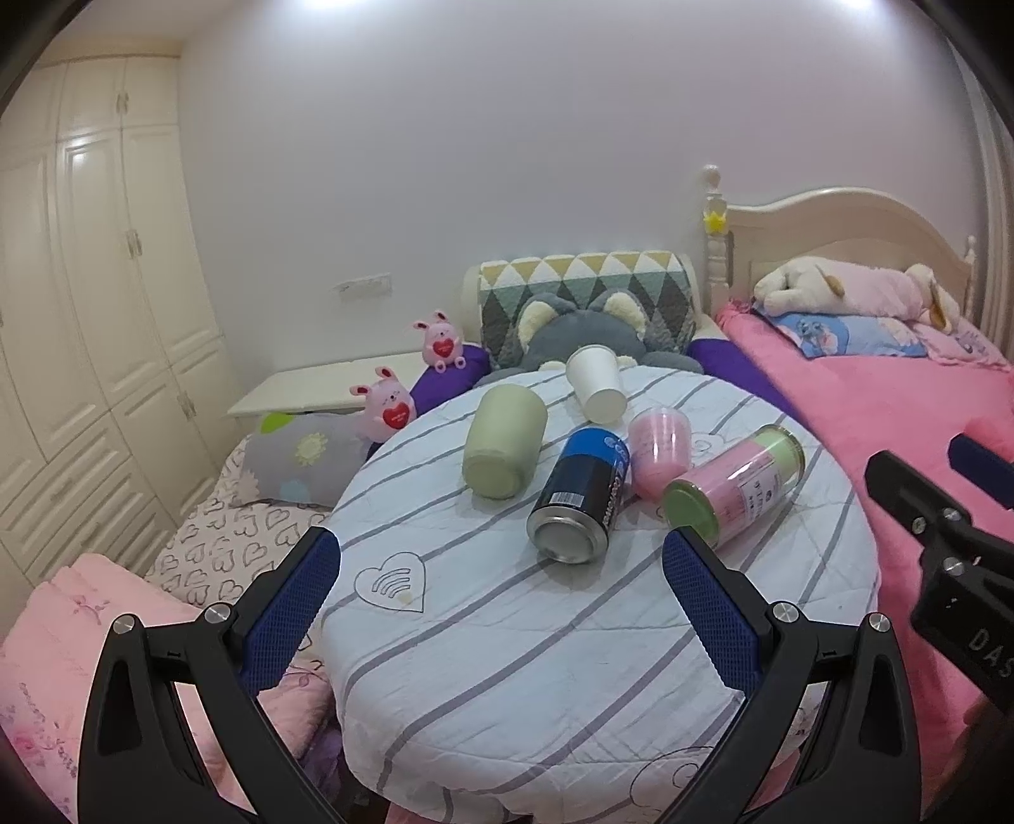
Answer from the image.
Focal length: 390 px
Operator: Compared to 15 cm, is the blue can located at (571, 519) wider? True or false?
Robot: false
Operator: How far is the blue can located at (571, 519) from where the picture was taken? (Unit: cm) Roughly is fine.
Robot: 27
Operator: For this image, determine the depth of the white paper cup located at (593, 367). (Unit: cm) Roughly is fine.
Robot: 46
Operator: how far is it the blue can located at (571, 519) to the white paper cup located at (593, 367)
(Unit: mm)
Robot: 243
